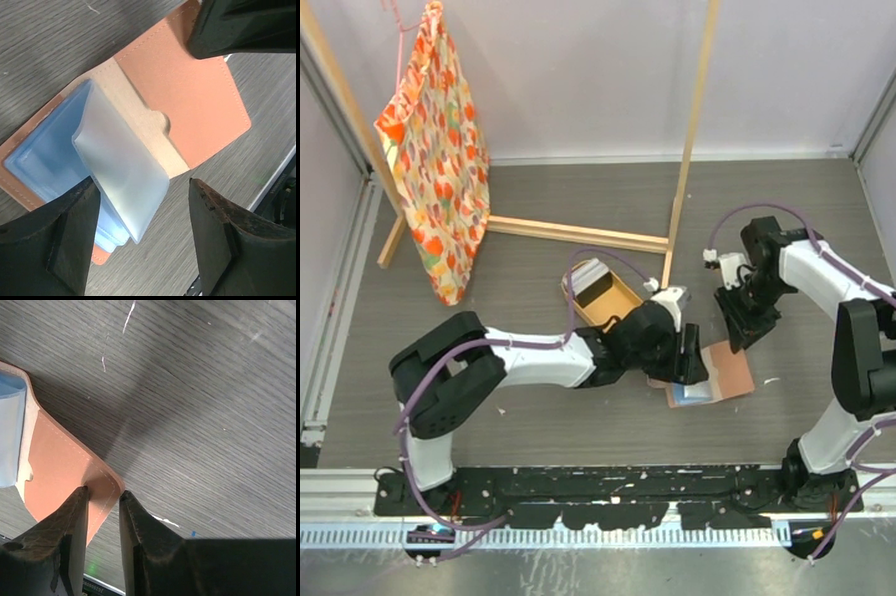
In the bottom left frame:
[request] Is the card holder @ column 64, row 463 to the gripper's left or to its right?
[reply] left
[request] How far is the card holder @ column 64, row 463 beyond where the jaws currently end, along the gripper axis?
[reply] 0.013 metres
